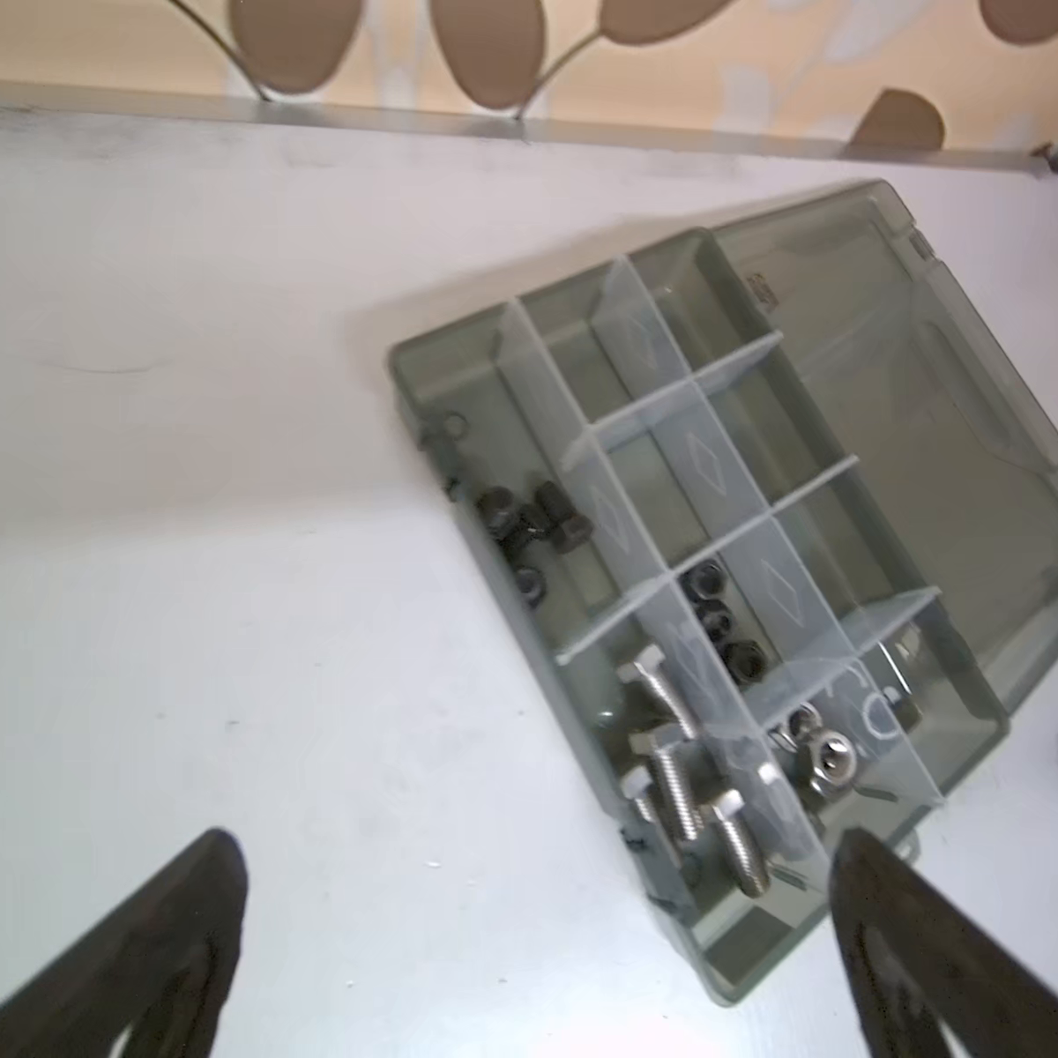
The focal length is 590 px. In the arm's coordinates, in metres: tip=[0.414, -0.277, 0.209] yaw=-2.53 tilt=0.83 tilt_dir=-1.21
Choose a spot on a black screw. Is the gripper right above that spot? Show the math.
Black screw: pixel (569, 526)
Spot straight below the gripper: (425, 790)
Error right in the image ≈ 0.061 m
Error up in the image ≈ 0.113 m
Image right, in the arm's axes = (cos(yaw), sin(yaw)) = (cos(-2.53), sin(-2.53)) = (-0.819, -0.574)
Image up, in the arm's axes = (-sin(yaw), cos(yaw)) = (0.574, -0.819)
Move = error right · image right + error up · image up = 0.061 · (-0.819, -0.574) + 0.113 · (0.574, -0.819) = (0.015, -0.128) m
Target = tip + move = (0.414, -0.277) + (0.015, -0.128) = (0.429, -0.405) m
Length of the move = √(0.015² + (-0.128)²) = 0.129 m
Lined up (within 0.02 m)? 0.129 ≥ 0.02, so no
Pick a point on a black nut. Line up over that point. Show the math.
Black nut: pixel (745, 659)
Spot straight below the gripper: (425, 790)
Error right in the image ≈ 0.166 m
Error up in the image ≈ 0.058 m
Image right, in the arm's axes = (cos(yaw), sin(yaw)) = (cos(-2.53), sin(-2.53)) = (-0.819, -0.574)
Image up, in the arm's axes = (-sin(yaw), cos(yaw)) = (0.574, -0.819)
Move = error right · image right + error up · image up = 0.166 · (-0.819, -0.574) + 0.058 · (0.574, -0.819) = (-0.103, -0.143) m
Target = tip + move = (0.414, -0.277) + (-0.103, -0.143) = (0.311, -0.420) m
Length of the move = √((-0.103)² + (-0.143)²) = 0.176 m
Lined up already (within 0.02 m)? 0.176 ≥ 0.02, so no
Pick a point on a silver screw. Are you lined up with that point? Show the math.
Silver screw: pixel (721, 809)
Spot straight below the gripper: (425, 790)
Error right in the image ≈ 0.132 m
Error up in the image ≈ -0.010 m
Image right, in the arm's axes = (cos(yaw), sin(yaw)) = (cos(-2.53), sin(-2.53)) = (-0.819, -0.574)
Image up, in the arm's axes = (-sin(yaw), cos(yaw)) = (0.574, -0.819)
Move = error right · image right + error up · image up = 0.132 · (-0.819, -0.574) + (-0.010) · (0.574, -0.819) = (-0.114, -0.068) m
Target = tip + move = (0.414, -0.277) + (-0.114, -0.068) = (0.300, -0.345) m
Length of the move = √((-0.114)² + (-0.068)²) = 0.133 m
Lined up (within 0.02 m)? 0.133 ≥ 0.02, so no
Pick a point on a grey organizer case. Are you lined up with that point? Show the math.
Grey organizer case: pixel (768, 398)
Spot straight below the gripper: (425, 790)
Error right in the image ≈ 0.181 m
Error up in the image ≈ 0.193 m
Image right, in the arm's axes = (cos(yaw), sin(yaw)) = (cos(-2.53), sin(-2.53)) = (-0.819, -0.574)
Image up, in the arm's axes = (-sin(yaw), cos(yaw)) = (0.574, -0.819)
Move = error right · image right + error up · image up = 0.181 · (-0.819, -0.574) + 0.193 · (0.574, -0.819) = (-0.037, -0.262) m
Target = tip + move = (0.414, -0.277) + (-0.037, -0.262) = (0.377, -0.539) m
Length of the move = √((-0.037)² + (-0.262)²) = 0.265 m
Lined up (within 0.02 m)? 0.265 ≥ 0.02, so no
